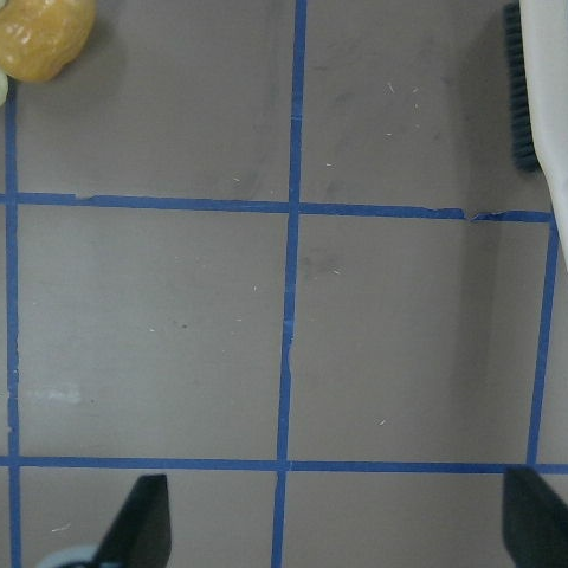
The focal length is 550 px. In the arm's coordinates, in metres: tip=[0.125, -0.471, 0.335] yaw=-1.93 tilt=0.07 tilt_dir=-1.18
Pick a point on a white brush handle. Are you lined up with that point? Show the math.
White brush handle: at (547, 23)
Spot straight below the gripper: (287, 330)
Offset right in the image ≈ 0.205 m
Offset up in the image ≈ 0.242 m
Image right, in the arm's axes = (cos(yaw), sin(yaw)) = (cos(-1.93), sin(-1.93)) = (-0.352, -0.936)
Image up, in the arm's axes = (-sin(yaw), cos(yaw)) = (0.936, -0.352)
Move = offset right * image right + offset up * image up = 0.205 * (-0.352, -0.936) + 0.242 * (0.936, -0.352) = (0.154, -0.277) m
Target = tip + move = (0.125, -0.471) + (0.154, -0.277) = (0.279, -0.748) m
Distance to move = sqrt(0.154^2 + (-0.277)^2) = 0.317 m
Lined up (within 0.02 m)? 0.317 >= 0.02, so no
